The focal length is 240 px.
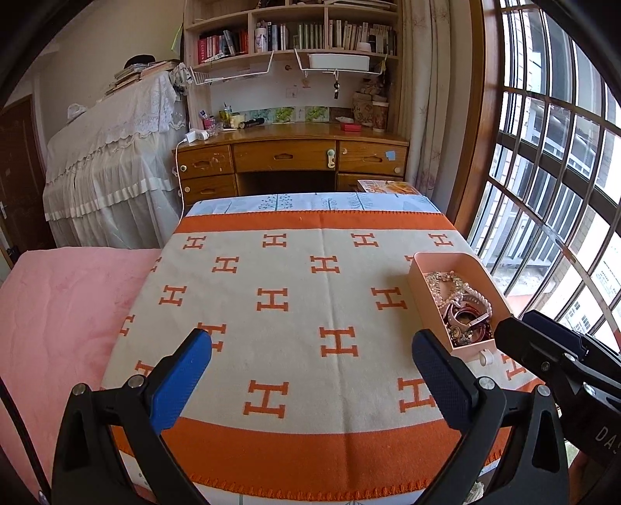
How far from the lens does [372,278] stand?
37.7 centimetres

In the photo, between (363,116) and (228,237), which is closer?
(228,237)

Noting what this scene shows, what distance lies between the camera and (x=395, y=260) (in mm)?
409

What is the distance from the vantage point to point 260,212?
548 millimetres

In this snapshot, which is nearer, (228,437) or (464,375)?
(464,375)

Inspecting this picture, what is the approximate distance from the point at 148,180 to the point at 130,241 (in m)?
0.49

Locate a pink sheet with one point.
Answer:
(58, 318)

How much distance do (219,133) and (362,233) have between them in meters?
1.15

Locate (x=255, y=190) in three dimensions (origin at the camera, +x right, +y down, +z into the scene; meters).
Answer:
(-0.296, -0.401, 1.251)

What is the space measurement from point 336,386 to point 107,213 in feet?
5.27

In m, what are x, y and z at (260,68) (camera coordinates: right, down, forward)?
(-0.295, -1.191, 1.077)

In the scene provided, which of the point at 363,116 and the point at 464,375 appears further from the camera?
the point at 363,116

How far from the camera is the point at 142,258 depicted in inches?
25.07

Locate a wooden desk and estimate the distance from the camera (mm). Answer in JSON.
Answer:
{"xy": [291, 155], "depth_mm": 1030}

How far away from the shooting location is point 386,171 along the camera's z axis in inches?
41.30

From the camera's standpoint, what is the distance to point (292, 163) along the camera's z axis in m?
1.06

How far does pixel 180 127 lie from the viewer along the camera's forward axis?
1.09m

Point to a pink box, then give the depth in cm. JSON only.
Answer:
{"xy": [427, 301], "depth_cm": 29.6}

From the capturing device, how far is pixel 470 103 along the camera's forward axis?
0.60 meters

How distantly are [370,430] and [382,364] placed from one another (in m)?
0.08
